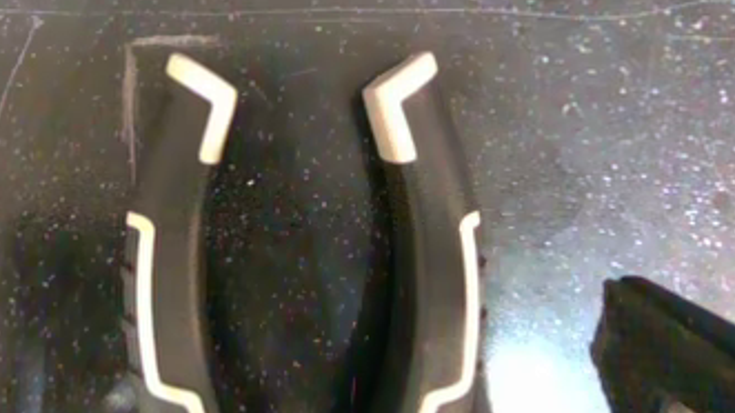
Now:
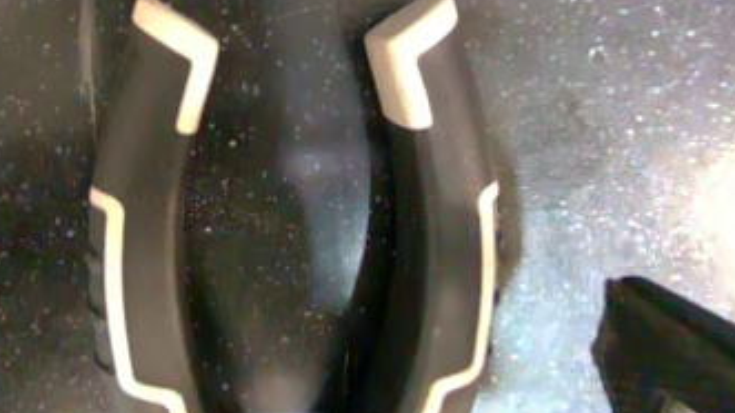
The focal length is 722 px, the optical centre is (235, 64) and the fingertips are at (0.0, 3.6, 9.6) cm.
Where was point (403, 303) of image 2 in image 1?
[399, 327]
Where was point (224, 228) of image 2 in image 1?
[243, 259]
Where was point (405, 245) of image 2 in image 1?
[400, 273]
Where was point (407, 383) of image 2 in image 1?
[403, 397]
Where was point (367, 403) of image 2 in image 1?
out of view
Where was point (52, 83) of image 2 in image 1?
[99, 128]
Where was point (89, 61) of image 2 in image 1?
[131, 111]
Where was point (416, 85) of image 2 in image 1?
[400, 124]
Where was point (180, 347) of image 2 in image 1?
[200, 354]
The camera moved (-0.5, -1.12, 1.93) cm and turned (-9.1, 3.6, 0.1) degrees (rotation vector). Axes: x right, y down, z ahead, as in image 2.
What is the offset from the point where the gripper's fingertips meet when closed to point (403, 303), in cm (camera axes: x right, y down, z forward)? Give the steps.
Match in image 1: (399, 327)
Lens distortion: small
With the camera's turn undone = (399, 327) rotated by (9.1, -3.6, -0.1) degrees = (346, 201)
Disparity in y = 201 - 303 = -102 px
Pixels from centre = 201 - 64 = 137 px
Depth = (focal length × move down - pixels from centre × move ahead) / disparity = (722 × (-1.12) - 137 × 1.93) / (-102) = (-808.64 - 264.41) / (-102) = -1073.05 / (-102) = 10.5 cm
Right of the camera = (x - centre x) × depth / focal length = (403 - 235) × 10.5 / 722 = 2.4 cm
Down from the camera = (y - centre y) × depth / focal length = (303 - 64) × 10.5 / 722 = 3.5 cm
Offset = (right, down, depth) - fingertips = (2.4, 3.5, 10.5) - (0.0, 3.6, 9.6) = (2.4, -0.1, 0.9) cm
Is that point where the fingertips would close? maybe
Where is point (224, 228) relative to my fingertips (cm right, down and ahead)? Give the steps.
Match in image 1: (243, 259)
Lens distortion: small
With the camera's turn undone = (243, 259) rotated by (9.1, -3.6, -0.1) degrees = (198, 140)
Disparity in y = 140 - 228 = -88 px
Pixels from centre = 140 - 64 = 76 px
Depth = (focal length × move down - pixels from centre × move ahead) / disparity = (722 × (-1.12) - 76 × 1.93) / (-88) = (-808.64 - 146.68) / (-88) = -955.32 / (-88) = 10.9 cm
Right of the camera = (x - centre x) × depth / focal length = (224 - 235) × 10.9 / 722 = -0.2 cm
Down from the camera = (y - centre y) × depth / focal length = (228 - 64) × 10.9 / 722 = 2.5 cm
Offset = (right, down, depth) - fingertips = (-0.2, 2.5, 10.9) - (0.0, 3.6, 9.6) = (-0.2, -1.1, 1.3) cm
Is that point where the fingertips would close? no
